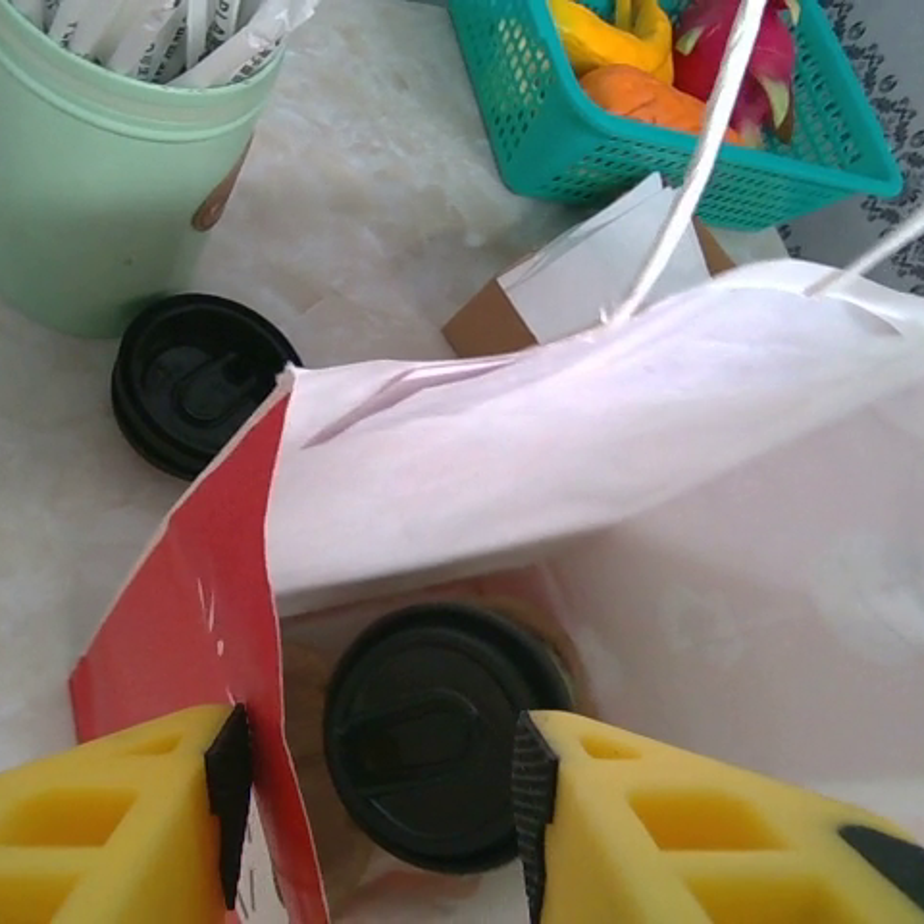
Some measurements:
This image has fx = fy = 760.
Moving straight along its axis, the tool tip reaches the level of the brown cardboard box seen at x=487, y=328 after 35.5 centimeters.
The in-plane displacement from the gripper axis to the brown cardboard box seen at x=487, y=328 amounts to 5.9 centimeters right and 4.6 centimeters down.
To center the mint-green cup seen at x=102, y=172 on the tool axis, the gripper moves 10.0 centimeters left and 4.9 centimeters up.
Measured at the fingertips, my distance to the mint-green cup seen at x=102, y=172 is 24.2 centimeters.
